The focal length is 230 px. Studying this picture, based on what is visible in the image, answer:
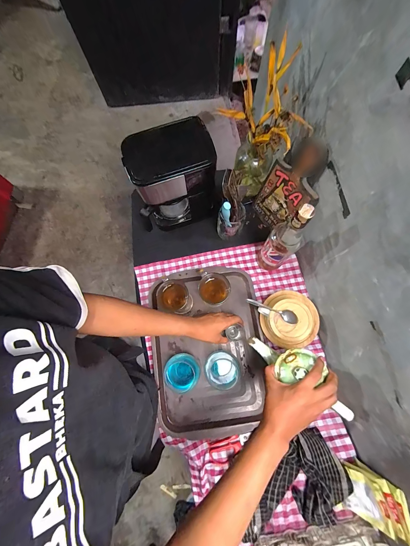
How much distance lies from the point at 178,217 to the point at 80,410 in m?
0.54

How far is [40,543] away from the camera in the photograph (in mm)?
190

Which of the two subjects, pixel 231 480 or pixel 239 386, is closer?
pixel 231 480

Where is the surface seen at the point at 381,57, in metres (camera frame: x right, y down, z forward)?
(0.255, -0.312, 0.331)

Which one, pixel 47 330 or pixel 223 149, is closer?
pixel 47 330

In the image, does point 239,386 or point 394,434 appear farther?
point 239,386

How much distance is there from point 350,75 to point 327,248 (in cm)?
32.0

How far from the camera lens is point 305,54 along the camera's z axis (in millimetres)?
507

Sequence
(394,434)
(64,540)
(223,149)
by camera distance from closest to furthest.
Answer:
(64,540)
(394,434)
(223,149)

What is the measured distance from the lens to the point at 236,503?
321mm

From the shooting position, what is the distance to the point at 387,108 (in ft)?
1.10

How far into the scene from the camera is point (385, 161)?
34.4 centimetres

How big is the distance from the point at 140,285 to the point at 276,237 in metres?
0.41

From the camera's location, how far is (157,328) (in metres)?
0.48

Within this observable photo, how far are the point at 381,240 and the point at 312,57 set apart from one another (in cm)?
42.9

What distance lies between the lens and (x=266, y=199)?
2.214ft

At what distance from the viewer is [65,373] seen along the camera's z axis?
262 mm

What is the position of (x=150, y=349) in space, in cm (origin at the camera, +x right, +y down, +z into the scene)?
(-15.6, 21.7, 64.9)

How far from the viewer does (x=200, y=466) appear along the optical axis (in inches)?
22.04

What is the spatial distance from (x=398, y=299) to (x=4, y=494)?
20.21 inches

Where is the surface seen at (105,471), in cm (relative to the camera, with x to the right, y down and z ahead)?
(-12.7, 25.3, 29.1)

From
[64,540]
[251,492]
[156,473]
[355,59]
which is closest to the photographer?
[64,540]

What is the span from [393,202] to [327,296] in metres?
0.28
